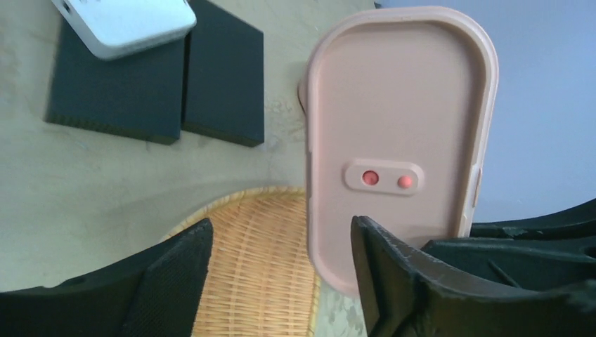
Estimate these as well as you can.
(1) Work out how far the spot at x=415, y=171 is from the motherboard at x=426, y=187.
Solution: I can't find the motherboard in this picture.
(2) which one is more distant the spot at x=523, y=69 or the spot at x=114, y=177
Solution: the spot at x=523, y=69
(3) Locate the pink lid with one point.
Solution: x=393, y=126
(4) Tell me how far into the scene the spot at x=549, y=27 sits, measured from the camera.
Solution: approx. 59.3 cm
